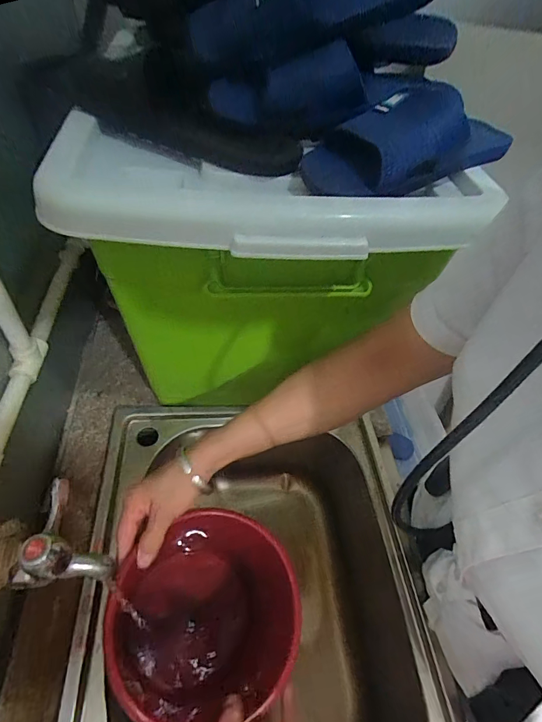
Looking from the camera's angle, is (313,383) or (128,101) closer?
(313,383)

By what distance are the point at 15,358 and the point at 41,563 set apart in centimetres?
24.2

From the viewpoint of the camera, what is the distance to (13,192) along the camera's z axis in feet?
1.796

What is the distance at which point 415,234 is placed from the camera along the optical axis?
0.335m

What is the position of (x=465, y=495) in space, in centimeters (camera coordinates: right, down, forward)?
(11.8, 8.2, 23.0)

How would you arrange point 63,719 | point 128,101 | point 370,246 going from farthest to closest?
point 128,101, point 63,719, point 370,246

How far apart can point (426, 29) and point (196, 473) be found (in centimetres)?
56.6

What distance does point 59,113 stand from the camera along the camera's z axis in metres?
0.489

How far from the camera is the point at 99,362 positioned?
636 millimetres

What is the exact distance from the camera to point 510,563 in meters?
0.200

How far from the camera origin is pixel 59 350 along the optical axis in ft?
2.101

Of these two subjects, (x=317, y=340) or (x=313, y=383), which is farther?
(x=317, y=340)

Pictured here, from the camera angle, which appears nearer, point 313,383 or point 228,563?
point 313,383

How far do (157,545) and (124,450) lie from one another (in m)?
0.185

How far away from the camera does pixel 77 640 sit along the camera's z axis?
39.7 centimetres

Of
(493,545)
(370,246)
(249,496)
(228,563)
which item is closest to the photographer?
(493,545)

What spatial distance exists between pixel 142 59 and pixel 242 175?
0.441 ft

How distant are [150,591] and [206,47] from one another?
60.5 cm

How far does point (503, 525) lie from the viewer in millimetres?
207

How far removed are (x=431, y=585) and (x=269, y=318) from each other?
1.091 ft

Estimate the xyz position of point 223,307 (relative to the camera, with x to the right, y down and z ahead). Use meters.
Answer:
(-0.050, -0.057, 0.403)

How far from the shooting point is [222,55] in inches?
14.80

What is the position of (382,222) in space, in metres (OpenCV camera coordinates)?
(0.096, -0.119, 0.327)
